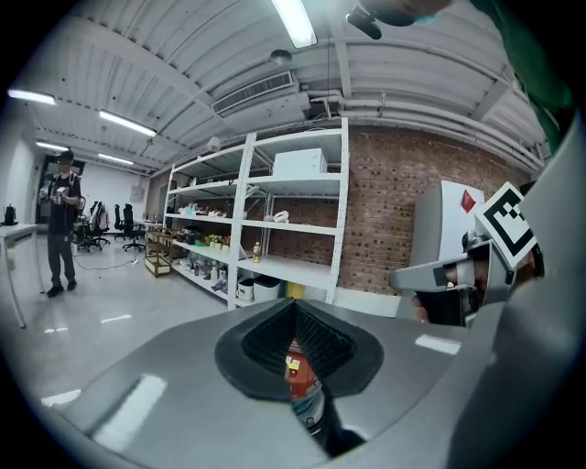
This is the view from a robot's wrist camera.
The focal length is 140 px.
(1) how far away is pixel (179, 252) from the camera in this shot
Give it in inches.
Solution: 81.2
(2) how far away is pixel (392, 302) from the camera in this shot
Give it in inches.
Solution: 50.8
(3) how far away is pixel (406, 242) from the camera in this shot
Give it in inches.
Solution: 51.0
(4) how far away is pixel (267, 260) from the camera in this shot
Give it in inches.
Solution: 59.2
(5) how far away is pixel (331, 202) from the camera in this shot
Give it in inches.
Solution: 63.5
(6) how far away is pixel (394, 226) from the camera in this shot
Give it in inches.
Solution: 53.4
